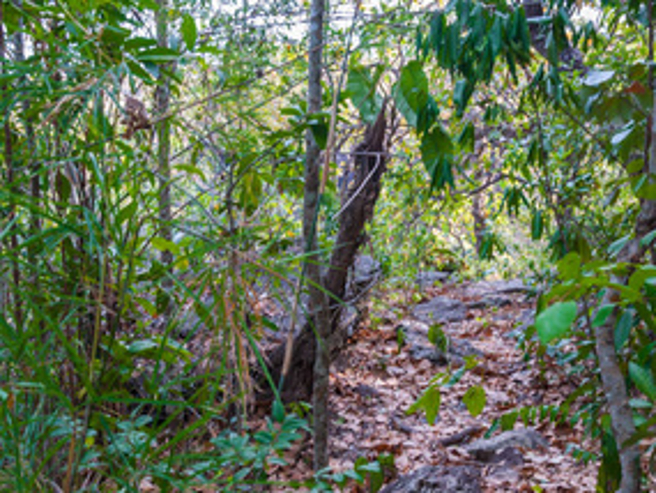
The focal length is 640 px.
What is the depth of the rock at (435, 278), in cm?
760.0
